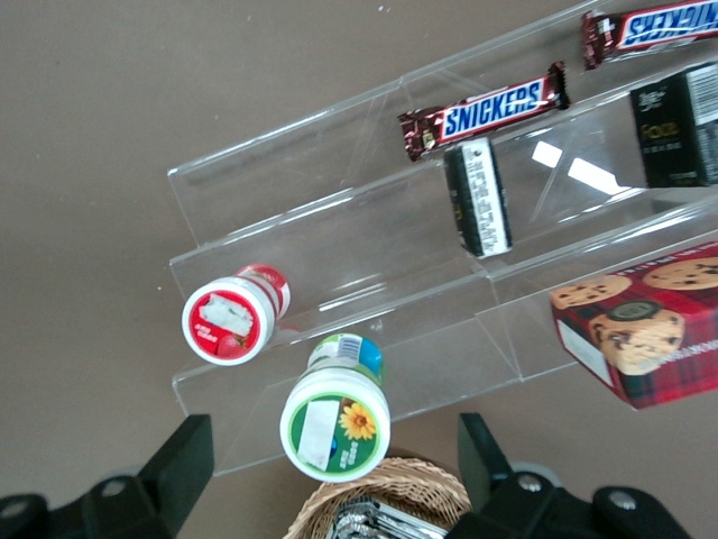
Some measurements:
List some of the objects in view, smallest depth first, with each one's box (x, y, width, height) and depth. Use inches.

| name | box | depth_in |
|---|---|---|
| red cookie box | [551, 241, 167, 168] | 7.8 |
| white plastic bottle | [280, 334, 110, 148] | 8.2 |
| white plastic bottle | [182, 264, 109, 102] | 10.4 |
| small black box | [630, 63, 88, 125] | 10.7 |
| Snickers candy bar | [443, 138, 69, 120] | 10.9 |
| Snickers candy bar | [582, 0, 136, 70] | 13.5 |
| Snickers candy bar | [398, 62, 172, 99] | 14.5 |
| clear acrylic shelf | [169, 0, 549, 474] | 16.8 |
| wicker basket | [284, 458, 186, 81] | 16.9 |

